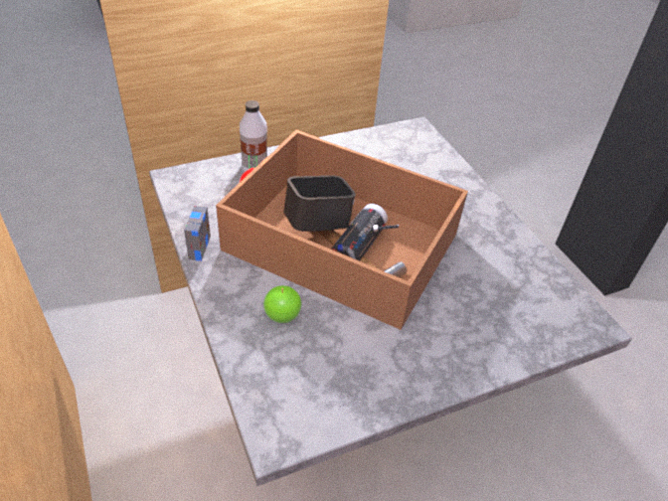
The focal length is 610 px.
In the actual world, the jar @ (361,233) is how far from the bin @ (318,209)?
1. 0.29 m
2. 0.17 m
3. 0.49 m
4. 0.10 m
Answer: 4.
Camera-to-jar @ (361,233) range?
1. 5.06 m
2. 1.21 m
3. 2.47 m
Answer: 2.
Distance of the box @ (197,233) relative to the bottle @ (252,136)?
1. 0.61 m
2. 0.88 m
3. 0.43 m
4. 0.30 m
Answer: 4.
Give me the difference in range between the bottle @ (252,136) and the box @ (197,233), the first being farther.
1. 0.35 m
2. 0.19 m
Answer: 2.
Estimate how far the surface at (288,67) lies from the surface at (79,403) in the physical scene.
1. 0.11 m
2. 0.52 m
3. 0.24 m
4. 1.14 m
Answer: 4.
